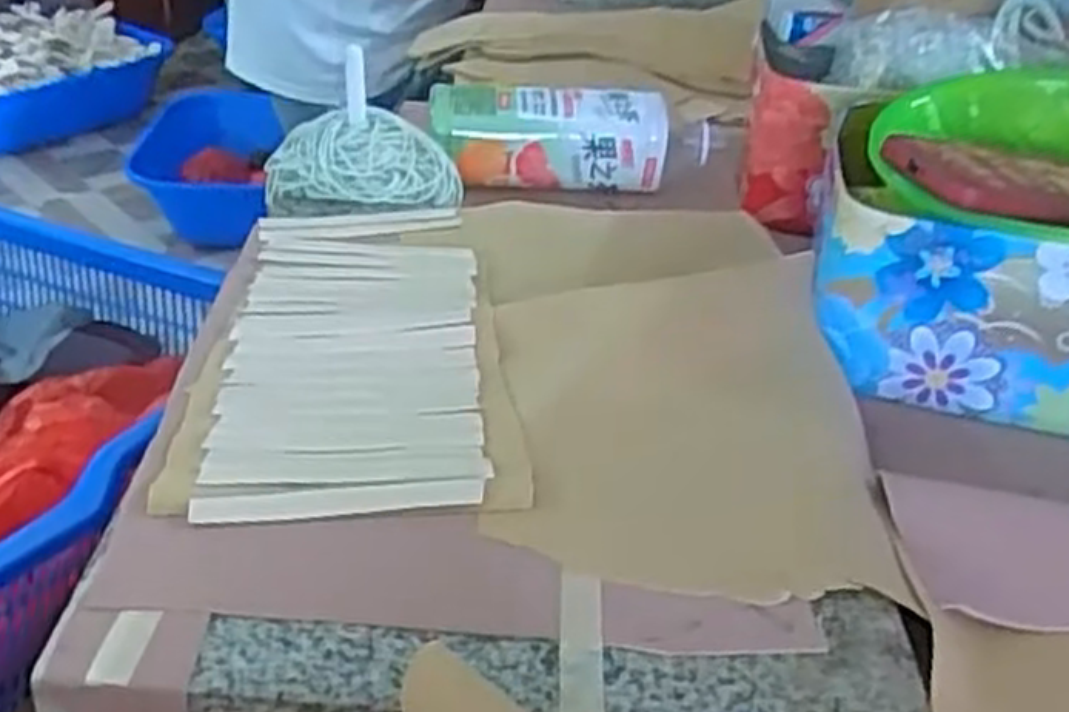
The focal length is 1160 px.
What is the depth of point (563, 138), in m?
0.77
